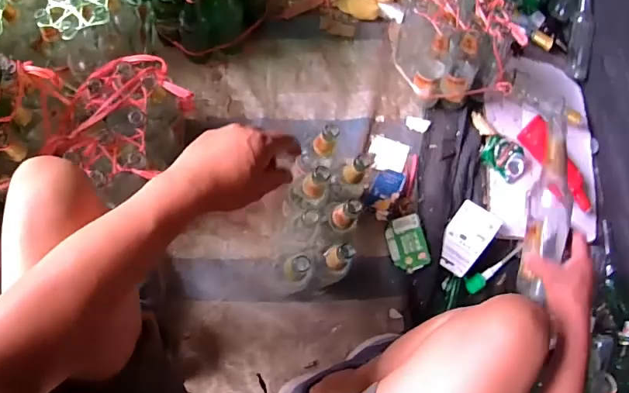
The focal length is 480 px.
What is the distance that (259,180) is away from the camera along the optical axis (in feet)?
1.58

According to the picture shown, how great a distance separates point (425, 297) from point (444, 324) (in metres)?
0.44

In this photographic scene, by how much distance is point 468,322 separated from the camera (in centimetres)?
48.9

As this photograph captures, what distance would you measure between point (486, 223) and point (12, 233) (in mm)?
889

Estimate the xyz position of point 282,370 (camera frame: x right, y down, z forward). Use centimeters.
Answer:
(-4.5, 33.1, 87.5)

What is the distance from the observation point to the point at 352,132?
40.19 inches

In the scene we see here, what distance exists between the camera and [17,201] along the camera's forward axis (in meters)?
0.40

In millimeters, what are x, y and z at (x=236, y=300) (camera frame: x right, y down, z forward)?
(-145, 201, 901)

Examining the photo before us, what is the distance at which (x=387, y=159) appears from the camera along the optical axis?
101.8 centimetres

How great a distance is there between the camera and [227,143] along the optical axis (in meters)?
0.46

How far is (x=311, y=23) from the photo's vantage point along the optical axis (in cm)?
105.1

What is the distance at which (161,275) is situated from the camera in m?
0.82

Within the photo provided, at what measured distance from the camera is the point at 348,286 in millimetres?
933

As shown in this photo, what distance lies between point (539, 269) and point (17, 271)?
0.64m

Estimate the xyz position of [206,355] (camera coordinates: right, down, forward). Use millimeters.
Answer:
(-188, 299, 845)
